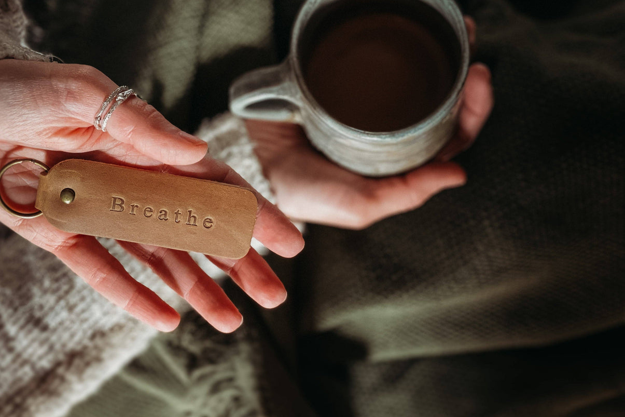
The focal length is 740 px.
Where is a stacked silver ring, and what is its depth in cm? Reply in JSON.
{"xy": [115, 102], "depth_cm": 30.4}
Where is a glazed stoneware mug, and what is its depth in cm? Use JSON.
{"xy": [319, 122], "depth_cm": 33.6}
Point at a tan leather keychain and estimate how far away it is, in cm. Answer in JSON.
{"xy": [144, 205], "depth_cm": 31.1}
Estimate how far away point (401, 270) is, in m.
0.438
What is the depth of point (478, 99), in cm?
39.3
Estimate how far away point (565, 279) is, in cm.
42.5
